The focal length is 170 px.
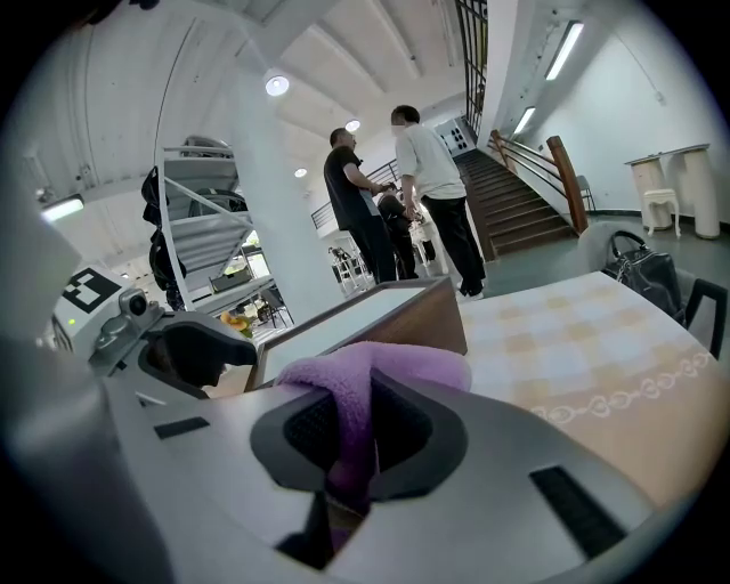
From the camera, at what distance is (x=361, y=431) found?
7.7 centimetres

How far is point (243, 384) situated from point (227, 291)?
0.59 metres

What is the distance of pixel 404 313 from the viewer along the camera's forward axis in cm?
13.8

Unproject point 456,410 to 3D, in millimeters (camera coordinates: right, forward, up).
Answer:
(36, 54, -48)

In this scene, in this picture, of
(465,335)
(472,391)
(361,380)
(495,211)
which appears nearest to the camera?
(361,380)

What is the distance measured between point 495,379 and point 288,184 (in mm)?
1085

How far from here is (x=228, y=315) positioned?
31.3 centimetres

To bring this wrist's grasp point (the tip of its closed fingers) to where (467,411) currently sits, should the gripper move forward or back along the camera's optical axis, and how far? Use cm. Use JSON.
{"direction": "back", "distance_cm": 5.4}

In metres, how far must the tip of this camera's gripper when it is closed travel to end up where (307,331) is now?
0.11

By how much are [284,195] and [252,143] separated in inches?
14.63

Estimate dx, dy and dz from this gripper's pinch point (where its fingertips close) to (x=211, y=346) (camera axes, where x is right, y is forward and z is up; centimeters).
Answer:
(-13.0, 1.3, -0.1)

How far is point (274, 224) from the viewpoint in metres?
0.77

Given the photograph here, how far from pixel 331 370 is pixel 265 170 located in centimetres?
103.4

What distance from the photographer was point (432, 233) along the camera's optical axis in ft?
7.44

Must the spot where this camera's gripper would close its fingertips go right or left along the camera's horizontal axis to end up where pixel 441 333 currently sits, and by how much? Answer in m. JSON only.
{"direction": "right", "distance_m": 0.083}

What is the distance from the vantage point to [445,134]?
4710 mm

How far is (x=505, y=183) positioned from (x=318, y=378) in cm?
412.4

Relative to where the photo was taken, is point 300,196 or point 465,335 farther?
point 300,196

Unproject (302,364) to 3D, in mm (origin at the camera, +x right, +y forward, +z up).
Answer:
(-32, 81, -40)

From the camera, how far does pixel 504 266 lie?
5.187ft

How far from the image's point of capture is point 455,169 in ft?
3.49

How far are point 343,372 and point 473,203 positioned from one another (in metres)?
2.47

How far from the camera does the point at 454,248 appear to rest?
115.6 cm

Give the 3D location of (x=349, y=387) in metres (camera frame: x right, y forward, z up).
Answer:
(-0.008, 0.078, -0.050)

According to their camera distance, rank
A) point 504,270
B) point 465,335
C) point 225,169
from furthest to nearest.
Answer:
1. point 504,270
2. point 225,169
3. point 465,335

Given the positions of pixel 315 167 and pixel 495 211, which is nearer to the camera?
pixel 495 211

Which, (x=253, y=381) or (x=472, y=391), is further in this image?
(x=472, y=391)
